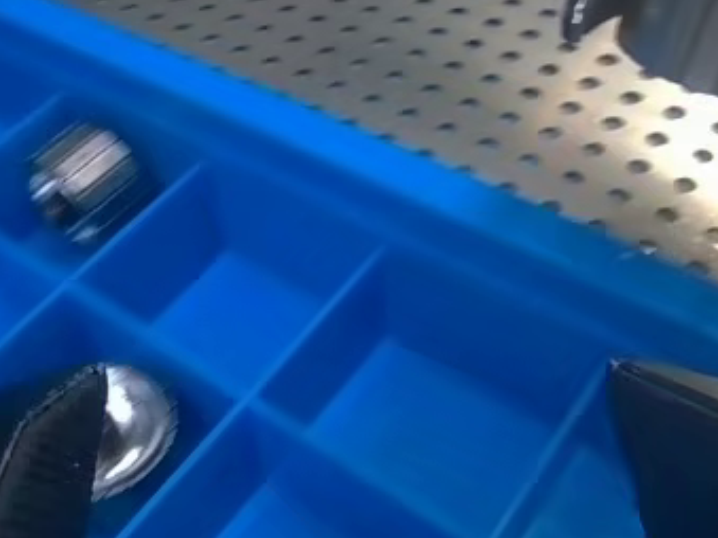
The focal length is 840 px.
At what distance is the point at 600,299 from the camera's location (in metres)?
0.170

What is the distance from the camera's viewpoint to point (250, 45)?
32.7cm

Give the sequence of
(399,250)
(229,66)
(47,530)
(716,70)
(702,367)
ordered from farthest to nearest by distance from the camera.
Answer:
1. (229,66)
2. (399,250)
3. (702,367)
4. (716,70)
5. (47,530)

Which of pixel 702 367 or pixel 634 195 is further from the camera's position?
pixel 634 195

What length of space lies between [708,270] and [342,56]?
15.1 centimetres

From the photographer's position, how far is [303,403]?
19.6cm

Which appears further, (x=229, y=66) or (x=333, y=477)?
(x=229, y=66)

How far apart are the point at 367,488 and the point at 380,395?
0.047 metres

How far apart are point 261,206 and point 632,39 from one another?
0.102 meters

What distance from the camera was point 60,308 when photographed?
7.62 inches

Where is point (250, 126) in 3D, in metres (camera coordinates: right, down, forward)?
(-0.027, -0.035, 0.205)

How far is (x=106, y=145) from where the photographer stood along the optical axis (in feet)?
0.756

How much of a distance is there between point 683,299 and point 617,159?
0.123 meters

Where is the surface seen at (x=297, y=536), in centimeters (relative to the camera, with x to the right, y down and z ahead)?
(-1.4, 6.1, 18.8)

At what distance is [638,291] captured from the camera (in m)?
0.168

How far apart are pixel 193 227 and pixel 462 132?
0.354ft

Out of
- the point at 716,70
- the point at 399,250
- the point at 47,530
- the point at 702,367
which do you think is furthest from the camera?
the point at 399,250

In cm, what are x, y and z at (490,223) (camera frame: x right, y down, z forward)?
(2.7, -0.9, 18.1)

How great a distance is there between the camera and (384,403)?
0.686 ft

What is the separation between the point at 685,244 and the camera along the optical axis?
25.6 cm

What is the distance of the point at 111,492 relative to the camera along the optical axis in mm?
176

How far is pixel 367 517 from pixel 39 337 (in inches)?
3.45

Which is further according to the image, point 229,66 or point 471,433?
point 229,66
